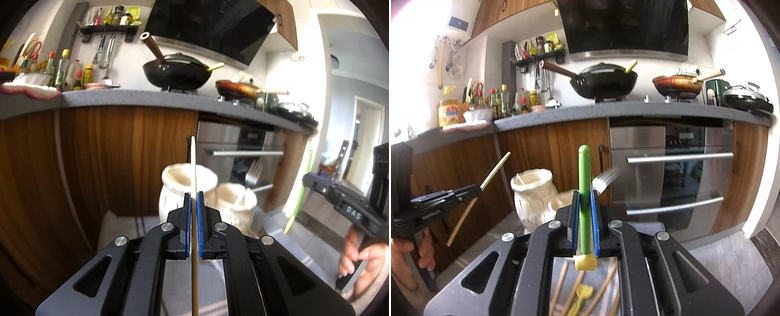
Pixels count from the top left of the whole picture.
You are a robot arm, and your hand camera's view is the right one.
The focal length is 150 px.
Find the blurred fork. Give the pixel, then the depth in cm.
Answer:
[606, 180], 24.8 cm

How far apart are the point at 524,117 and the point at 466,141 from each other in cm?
23.8

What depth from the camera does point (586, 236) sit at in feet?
0.390

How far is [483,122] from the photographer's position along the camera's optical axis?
18.13 inches

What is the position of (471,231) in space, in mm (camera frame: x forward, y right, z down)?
(380, -402, 259)

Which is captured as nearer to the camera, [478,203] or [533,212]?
[533,212]

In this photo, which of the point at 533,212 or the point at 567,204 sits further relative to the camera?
the point at 567,204

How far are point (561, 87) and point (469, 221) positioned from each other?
3.318ft

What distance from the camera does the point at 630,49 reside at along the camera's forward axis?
79.7cm

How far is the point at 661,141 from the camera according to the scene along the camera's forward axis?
18.86 inches

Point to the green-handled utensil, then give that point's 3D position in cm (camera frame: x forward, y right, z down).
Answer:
(584, 185), at (11.6, 0.1, 2.0)

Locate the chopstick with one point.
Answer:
[493,173]

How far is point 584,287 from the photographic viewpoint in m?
0.177

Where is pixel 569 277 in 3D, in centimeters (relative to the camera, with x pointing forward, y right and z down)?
(20.4, -2.4, 20.8)

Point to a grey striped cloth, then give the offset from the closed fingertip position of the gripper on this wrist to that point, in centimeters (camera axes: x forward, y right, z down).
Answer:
[605, 275], offset (7.3, 3.7, 16.6)

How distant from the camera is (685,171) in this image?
49.4cm

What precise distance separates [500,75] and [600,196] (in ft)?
3.810

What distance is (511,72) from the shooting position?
944 mm

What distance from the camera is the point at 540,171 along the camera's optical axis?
308 mm

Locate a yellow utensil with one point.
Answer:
(579, 299)

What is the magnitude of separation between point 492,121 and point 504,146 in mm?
317

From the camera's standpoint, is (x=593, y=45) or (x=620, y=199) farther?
(x=593, y=45)

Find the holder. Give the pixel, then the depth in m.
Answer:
(535, 194), 0.243 m
